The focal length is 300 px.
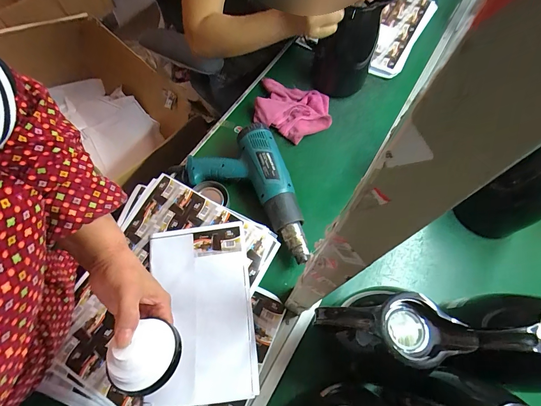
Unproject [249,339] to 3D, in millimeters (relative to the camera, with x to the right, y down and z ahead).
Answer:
(-32, 206, 459)

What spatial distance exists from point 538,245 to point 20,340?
2.710ft

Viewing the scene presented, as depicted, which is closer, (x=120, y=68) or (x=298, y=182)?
(x=298, y=182)

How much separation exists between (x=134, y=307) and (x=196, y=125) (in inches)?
40.11

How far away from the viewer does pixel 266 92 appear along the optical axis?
2.323ft

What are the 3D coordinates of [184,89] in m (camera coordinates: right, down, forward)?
(-0.305, -0.402, 1.083)

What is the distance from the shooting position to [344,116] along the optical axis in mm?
716

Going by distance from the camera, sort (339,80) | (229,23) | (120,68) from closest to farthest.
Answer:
(229,23)
(339,80)
(120,68)

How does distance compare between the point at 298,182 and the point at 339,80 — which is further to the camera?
the point at 339,80

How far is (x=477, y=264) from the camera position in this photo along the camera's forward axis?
1.878 ft

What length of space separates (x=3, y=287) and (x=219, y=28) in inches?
24.07

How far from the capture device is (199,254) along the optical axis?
50.6 cm

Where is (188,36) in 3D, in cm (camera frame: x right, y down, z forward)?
(-20.1, -40.9, 74.9)

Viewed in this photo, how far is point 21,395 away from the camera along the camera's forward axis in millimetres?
390

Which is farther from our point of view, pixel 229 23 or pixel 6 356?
pixel 229 23

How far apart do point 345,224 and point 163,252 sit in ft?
1.375

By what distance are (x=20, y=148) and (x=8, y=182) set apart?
11.6 cm

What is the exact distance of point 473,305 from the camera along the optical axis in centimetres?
44.9

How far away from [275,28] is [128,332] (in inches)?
22.28

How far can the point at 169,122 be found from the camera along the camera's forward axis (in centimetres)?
123.5

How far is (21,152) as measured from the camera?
1.062 ft

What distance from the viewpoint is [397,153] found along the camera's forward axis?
10.0 cm

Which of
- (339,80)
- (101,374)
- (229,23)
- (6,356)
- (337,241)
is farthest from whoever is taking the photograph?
(339,80)
